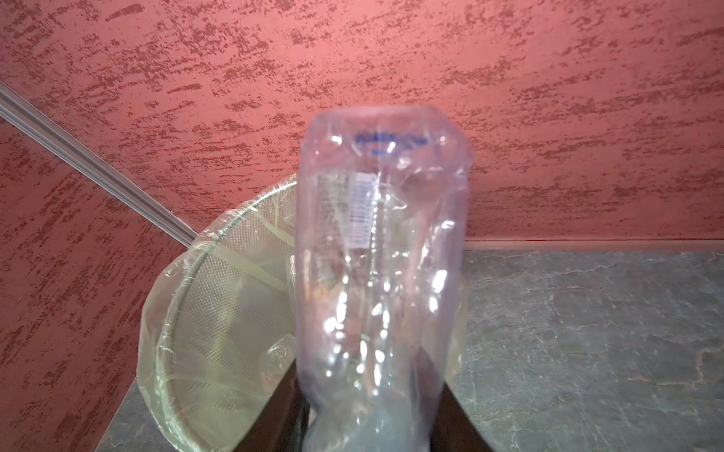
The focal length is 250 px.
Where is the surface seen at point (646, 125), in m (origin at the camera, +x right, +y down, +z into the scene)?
(0.334, -0.102, 0.293)

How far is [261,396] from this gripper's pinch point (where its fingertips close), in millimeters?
272

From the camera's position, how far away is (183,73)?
342mm

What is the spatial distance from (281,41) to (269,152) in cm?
17.5

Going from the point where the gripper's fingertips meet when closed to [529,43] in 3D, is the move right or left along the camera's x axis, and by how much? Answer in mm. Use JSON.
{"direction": "right", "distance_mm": 170}

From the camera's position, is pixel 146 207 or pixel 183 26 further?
pixel 146 207

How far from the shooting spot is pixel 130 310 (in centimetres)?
61.3

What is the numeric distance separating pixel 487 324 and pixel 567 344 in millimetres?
107

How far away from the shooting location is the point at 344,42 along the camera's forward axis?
0.906 feet

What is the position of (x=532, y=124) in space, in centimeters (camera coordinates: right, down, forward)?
(21.6, -11.0, 31.3)

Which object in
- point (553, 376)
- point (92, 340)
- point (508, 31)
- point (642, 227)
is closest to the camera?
point (508, 31)

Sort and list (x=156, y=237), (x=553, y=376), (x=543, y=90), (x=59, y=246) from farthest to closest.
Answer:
(x=156, y=237), (x=59, y=246), (x=553, y=376), (x=543, y=90)

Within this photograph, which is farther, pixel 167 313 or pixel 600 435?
pixel 600 435

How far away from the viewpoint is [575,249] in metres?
0.448

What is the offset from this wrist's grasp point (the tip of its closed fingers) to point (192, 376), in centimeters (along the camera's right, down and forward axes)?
(-15.3, 8.7, 14.3)

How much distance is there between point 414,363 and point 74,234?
2.449 ft

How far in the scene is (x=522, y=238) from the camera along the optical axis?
0.485 meters

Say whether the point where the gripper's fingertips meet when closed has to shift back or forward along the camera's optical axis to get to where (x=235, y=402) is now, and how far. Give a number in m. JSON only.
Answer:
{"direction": "forward", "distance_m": 0.166}

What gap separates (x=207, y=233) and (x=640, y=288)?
2.054 feet

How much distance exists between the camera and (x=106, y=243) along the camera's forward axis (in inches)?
22.55

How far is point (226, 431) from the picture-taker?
21.6cm

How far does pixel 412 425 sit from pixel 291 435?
0.035 meters

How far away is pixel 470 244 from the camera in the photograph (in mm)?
512

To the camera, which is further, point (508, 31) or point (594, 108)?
point (594, 108)

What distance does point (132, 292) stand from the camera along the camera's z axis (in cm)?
61.8

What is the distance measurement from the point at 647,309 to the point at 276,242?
0.551 meters

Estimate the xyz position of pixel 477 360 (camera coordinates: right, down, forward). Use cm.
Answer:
(18.9, 20.8, 40.0)
